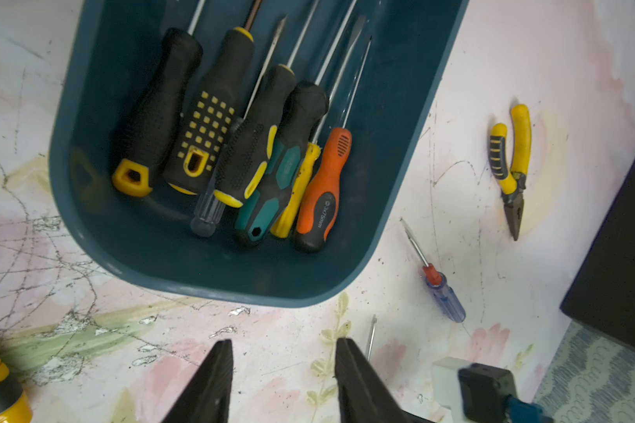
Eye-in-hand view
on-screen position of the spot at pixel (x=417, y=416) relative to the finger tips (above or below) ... below
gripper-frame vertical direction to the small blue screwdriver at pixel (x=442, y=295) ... down
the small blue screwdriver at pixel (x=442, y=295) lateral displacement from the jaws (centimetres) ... right: 17.5
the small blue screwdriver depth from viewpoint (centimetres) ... 29.2
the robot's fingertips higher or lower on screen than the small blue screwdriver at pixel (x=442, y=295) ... lower
